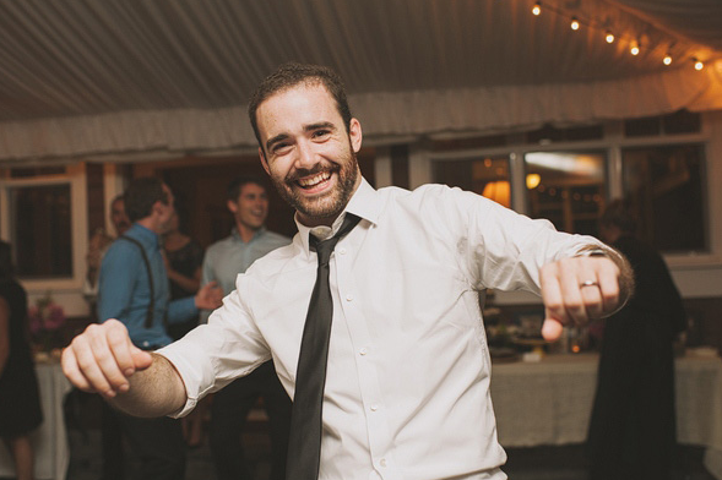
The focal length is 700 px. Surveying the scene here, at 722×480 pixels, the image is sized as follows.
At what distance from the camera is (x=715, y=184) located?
474 centimetres

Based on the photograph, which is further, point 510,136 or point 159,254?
point 510,136

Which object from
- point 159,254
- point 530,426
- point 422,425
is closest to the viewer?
point 422,425

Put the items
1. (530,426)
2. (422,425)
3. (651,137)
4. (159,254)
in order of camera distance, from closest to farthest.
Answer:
(422,425) < (159,254) < (530,426) < (651,137)

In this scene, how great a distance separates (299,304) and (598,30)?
9.07 feet

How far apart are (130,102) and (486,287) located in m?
3.72

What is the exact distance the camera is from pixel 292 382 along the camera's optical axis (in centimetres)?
139

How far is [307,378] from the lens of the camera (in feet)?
4.25

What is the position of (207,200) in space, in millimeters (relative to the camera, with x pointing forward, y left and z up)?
(8811, 1923, 499)

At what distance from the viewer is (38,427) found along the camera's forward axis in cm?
431

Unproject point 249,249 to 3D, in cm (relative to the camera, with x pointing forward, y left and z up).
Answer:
(348, 55, -5)

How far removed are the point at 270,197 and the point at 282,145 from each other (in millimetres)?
7739

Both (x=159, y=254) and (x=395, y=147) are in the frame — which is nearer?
(x=159, y=254)

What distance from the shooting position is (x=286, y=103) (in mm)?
1353

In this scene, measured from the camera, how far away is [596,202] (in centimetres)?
501

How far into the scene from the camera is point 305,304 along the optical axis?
1.37m

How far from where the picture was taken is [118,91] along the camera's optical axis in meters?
4.32

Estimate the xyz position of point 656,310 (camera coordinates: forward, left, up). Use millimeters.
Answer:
(3517, -1474, -352)

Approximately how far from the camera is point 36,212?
19.1ft

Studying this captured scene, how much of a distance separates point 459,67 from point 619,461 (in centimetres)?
231

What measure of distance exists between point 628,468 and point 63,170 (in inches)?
185

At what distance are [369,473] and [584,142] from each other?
4.18 metres

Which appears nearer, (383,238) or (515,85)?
(383,238)
